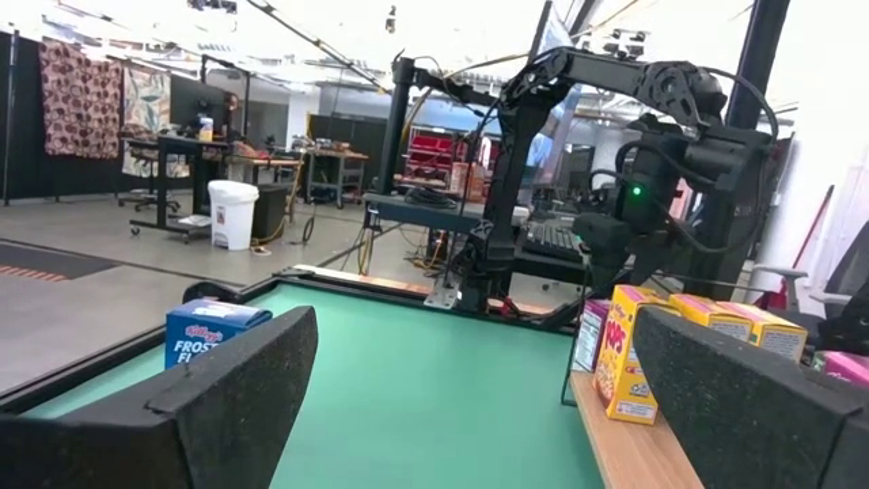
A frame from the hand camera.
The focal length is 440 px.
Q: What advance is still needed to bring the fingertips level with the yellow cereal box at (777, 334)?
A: 10.2 inches.
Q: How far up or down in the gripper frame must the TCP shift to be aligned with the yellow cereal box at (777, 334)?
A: Down 6.2 inches.
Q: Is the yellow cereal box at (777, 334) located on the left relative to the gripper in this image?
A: No.
